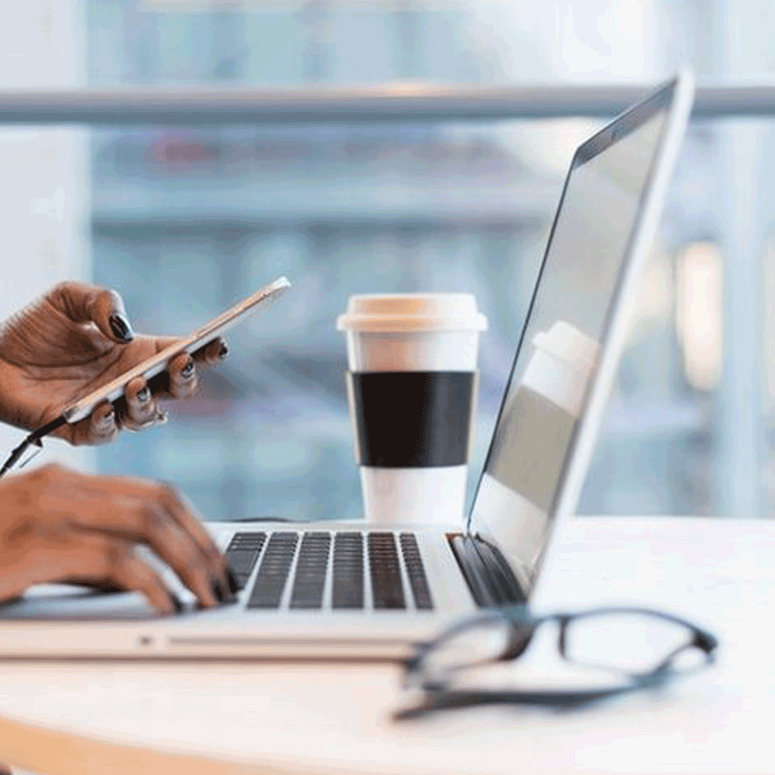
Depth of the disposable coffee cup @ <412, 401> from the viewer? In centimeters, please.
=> About 129.0 cm from the camera.
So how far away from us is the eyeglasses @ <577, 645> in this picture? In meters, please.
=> Around 0.923 m.
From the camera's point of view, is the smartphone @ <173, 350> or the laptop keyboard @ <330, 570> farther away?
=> The smartphone is deeper.
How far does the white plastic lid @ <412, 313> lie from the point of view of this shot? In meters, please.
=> Approximately 1.289 m.
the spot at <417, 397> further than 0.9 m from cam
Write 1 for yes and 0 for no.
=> 1
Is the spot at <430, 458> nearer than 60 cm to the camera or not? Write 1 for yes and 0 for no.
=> 0
